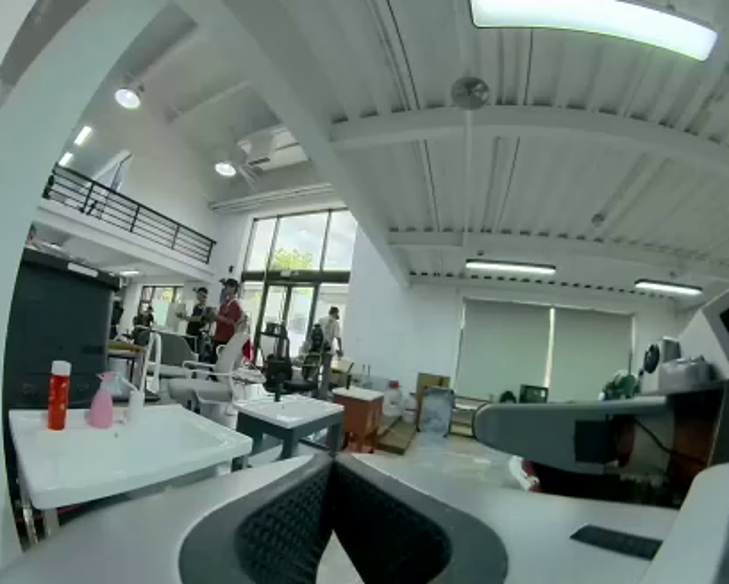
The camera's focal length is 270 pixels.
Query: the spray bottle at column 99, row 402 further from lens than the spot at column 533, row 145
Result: No
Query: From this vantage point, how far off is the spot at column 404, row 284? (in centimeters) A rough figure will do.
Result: I'd estimate 535 cm.
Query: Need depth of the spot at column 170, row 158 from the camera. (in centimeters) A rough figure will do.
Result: Depth: 533 cm.
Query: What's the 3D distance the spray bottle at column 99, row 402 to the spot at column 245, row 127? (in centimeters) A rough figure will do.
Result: 654 cm
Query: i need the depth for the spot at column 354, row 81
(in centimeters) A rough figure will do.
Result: About 164 cm.
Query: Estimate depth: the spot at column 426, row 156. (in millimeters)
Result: That's 2285 mm.
